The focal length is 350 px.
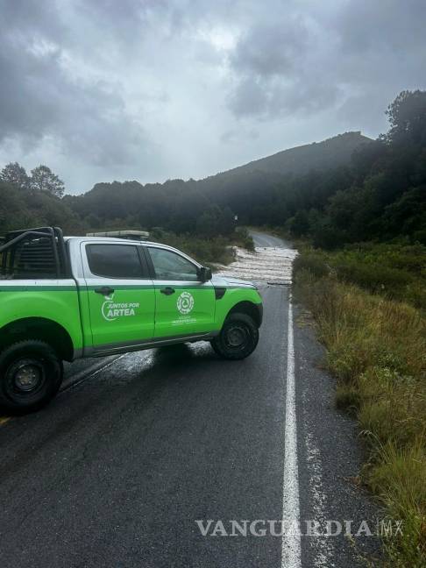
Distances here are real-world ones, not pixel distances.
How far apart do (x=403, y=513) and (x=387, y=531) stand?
0.59 feet

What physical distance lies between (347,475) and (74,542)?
2.18 metres

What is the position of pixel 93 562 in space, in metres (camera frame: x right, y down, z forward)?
(-0.72, 1.68, 2.14)

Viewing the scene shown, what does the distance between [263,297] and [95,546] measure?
11686 mm

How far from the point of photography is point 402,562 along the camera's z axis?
2102mm

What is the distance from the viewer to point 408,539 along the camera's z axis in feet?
7.19

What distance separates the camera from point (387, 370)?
4.81 m

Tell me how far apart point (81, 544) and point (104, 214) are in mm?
76829

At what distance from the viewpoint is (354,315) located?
26.4 ft

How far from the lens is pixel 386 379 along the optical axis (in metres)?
4.60

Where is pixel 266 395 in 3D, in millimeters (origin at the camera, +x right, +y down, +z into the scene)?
(690, 1454, 4609)

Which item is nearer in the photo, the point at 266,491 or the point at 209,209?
the point at 266,491

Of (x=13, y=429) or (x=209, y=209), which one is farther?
(x=209, y=209)

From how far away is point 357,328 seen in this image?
7.18 m

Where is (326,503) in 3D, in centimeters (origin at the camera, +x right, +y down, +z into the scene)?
(87, 168, 271)

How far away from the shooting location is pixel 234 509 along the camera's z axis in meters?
2.60

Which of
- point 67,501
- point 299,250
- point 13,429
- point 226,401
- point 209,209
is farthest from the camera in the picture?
point 209,209

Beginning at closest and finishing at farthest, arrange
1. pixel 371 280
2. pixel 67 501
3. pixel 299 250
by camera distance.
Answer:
pixel 67 501 < pixel 371 280 < pixel 299 250

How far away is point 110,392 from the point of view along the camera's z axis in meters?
4.59

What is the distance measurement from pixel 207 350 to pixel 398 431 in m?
3.70

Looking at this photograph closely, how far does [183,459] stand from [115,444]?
707mm

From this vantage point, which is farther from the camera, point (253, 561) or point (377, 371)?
point (377, 371)

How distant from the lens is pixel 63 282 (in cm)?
392
